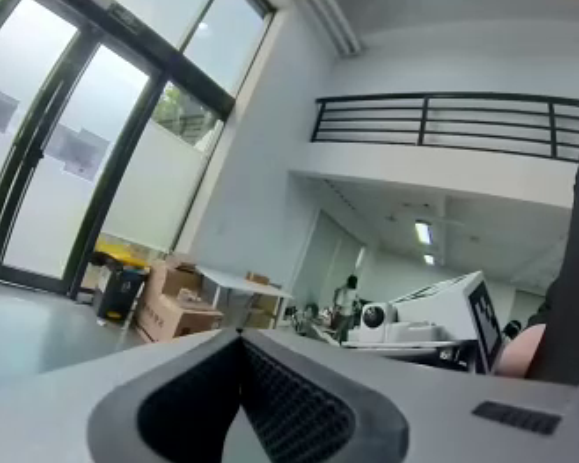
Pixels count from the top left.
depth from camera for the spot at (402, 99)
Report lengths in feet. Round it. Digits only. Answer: 10
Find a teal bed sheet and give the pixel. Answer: not in this picture
